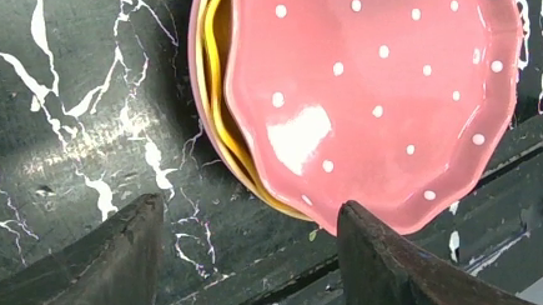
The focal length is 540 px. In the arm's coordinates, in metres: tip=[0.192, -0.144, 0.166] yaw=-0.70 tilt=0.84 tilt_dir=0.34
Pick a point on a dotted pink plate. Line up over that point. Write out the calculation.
Dotted pink plate: at (377, 31)
Where the gripper would land: (103, 132)
Error right in the picture ≈ 0.137 m
Error up in the picture ≈ 0.053 m
Picture right, in the arm's axes = (cos(yaw), sin(yaw)) = (cos(-0.70), sin(-0.70)) = (0.765, -0.644)
Picture up, in the arm's axes = (-sin(yaw), cos(yaw)) = (0.644, 0.765)
Move = error right * picture right + error up * picture up = 0.137 * (0.765, -0.644) + 0.053 * (0.644, 0.765) = (0.139, -0.048) m
New position = tip + move = (0.192, -0.144) + (0.139, -0.048) = (0.331, -0.192) m
Length of the move = sqrt(0.139^2 + (-0.048)^2) = 0.147 m
Lined up before the move (within 0.02 m)? 0.147 >= 0.02, so no
